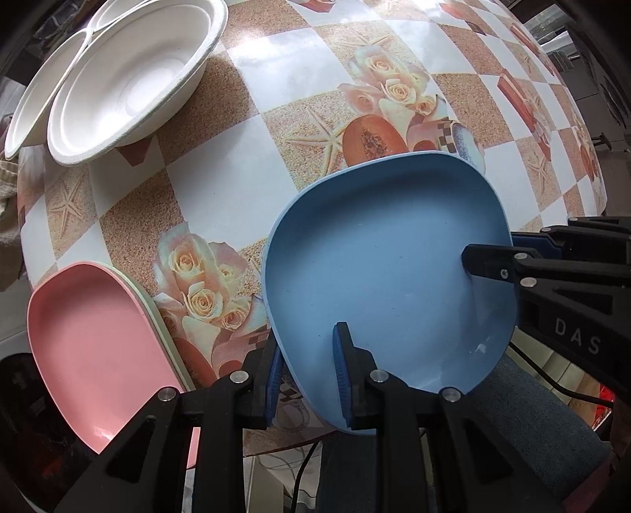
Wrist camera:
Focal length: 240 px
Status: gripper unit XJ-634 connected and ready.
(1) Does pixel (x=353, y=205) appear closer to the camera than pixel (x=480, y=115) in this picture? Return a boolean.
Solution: True
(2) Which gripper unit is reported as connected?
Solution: Unit XJ-634
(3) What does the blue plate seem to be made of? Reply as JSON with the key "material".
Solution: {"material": "plastic"}
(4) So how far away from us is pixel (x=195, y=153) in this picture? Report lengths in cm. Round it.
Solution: ~13 cm.
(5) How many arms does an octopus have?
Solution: An octopus has eight arms.
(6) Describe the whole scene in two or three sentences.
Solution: Black grippers are holding a blue plate at the edge of a table with a checked, rose-and-starfish patterned cover. A pink plate sits on top of a paler one to the left, and white oval bowls are at the top left. One of the gripper arms on the right has the letters DAS on it.
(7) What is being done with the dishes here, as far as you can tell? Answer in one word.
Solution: Sorting
